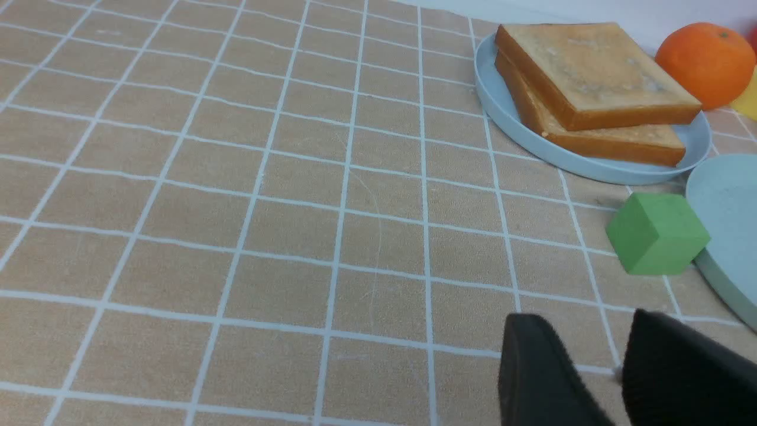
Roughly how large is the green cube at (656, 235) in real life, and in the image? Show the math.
Real size ~ 5.4 cm
Endpoints: (630, 197), (681, 272)
Size in pixels = sqrt((681 - 630)**2 + (272 - 197)**2) = 91 px
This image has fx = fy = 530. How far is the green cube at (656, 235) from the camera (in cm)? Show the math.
Distance from the camera = focal length * real size / size in pixels = 530 * 5.4 / 91 = 31.5 cm
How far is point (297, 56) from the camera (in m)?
0.394
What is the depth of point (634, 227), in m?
0.305
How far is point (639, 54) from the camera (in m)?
0.423
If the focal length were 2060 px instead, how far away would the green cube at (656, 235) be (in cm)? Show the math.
Distance from the camera = focal length * real size / size in pixels = 2060 * 5.4 / 91 = 122.2 cm
